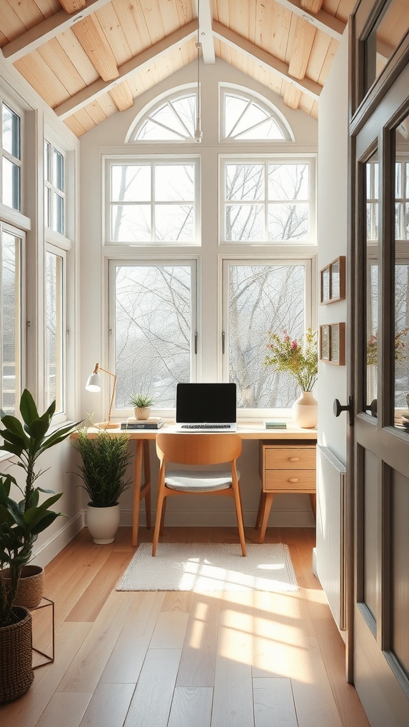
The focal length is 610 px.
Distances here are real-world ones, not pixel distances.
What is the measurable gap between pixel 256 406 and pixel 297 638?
2.08 metres

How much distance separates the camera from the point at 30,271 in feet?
11.7

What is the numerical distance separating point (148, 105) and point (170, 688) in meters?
3.92

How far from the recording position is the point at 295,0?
3285 mm

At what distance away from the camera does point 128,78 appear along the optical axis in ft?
13.5

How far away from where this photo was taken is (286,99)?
4412mm

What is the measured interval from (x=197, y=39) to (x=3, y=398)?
2.79 m

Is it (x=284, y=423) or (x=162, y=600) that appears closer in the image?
(x=162, y=600)

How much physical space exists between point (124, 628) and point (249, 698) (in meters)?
0.79

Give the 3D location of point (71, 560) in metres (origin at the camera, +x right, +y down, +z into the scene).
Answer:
(-0.81, 1.21, 3.72)

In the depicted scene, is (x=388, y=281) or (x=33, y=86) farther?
(x=33, y=86)

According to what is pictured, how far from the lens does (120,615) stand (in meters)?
2.94

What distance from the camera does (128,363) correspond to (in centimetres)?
461

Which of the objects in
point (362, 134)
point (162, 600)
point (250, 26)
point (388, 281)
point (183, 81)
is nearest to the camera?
point (388, 281)

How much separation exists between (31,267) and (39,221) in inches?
11.4

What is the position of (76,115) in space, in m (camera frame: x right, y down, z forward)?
(-0.89, -1.73, 4.23)

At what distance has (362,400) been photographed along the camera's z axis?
2194 mm

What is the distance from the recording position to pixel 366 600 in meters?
2.13

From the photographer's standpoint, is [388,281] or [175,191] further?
[175,191]

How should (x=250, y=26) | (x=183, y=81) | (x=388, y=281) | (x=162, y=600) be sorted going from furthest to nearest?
1. (x=183, y=81)
2. (x=250, y=26)
3. (x=162, y=600)
4. (x=388, y=281)

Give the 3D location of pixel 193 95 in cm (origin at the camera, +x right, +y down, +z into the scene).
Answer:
(-8, -203, 461)

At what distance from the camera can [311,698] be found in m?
2.20

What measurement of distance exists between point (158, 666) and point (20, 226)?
7.77 ft
